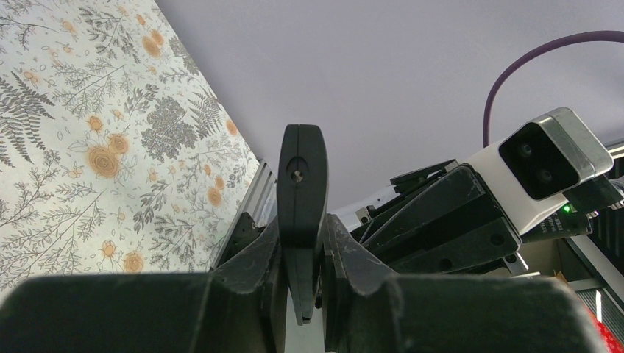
The remote is approximately 11 mm in width.
The camera's distance to the remote comes out to 84 mm.
